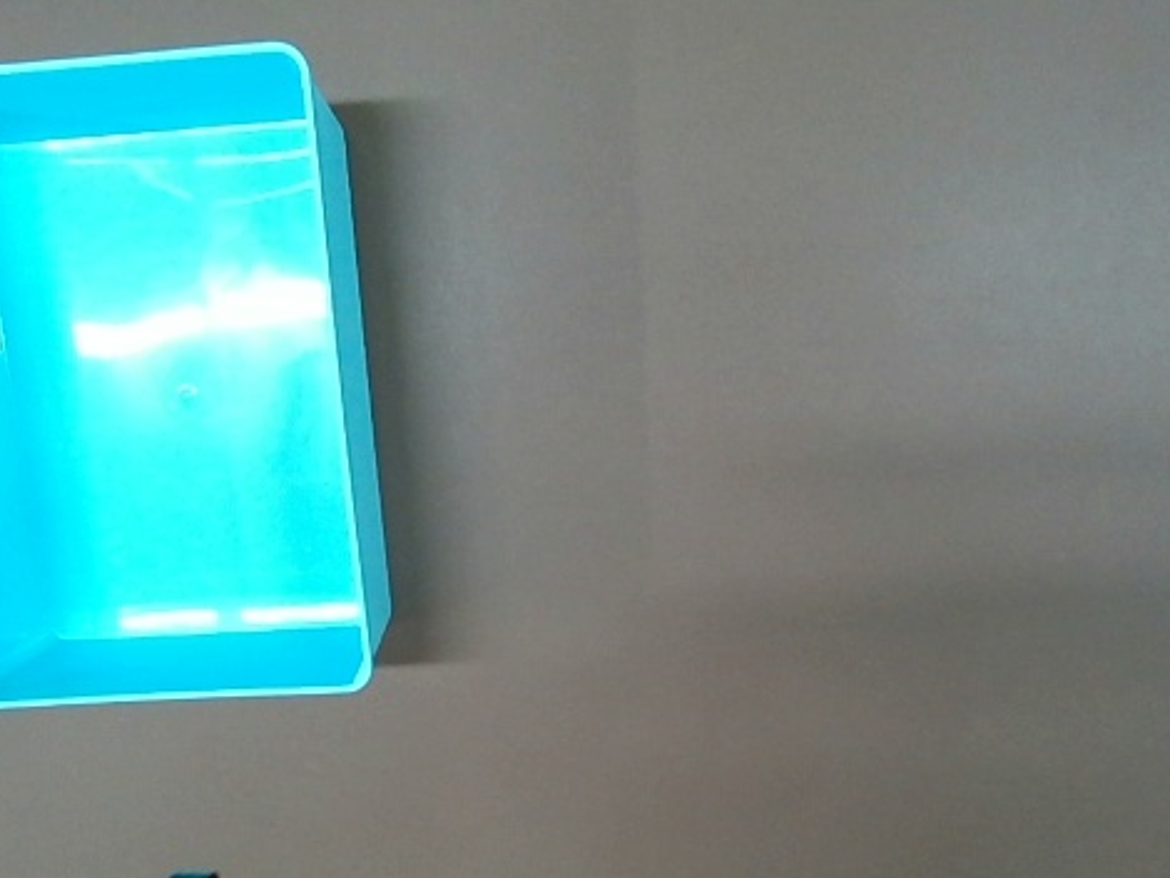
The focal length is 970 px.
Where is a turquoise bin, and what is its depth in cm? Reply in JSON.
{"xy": [138, 386], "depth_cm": 58.3}
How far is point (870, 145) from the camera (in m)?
0.544
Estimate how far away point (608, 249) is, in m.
0.559
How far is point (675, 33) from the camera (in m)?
0.534
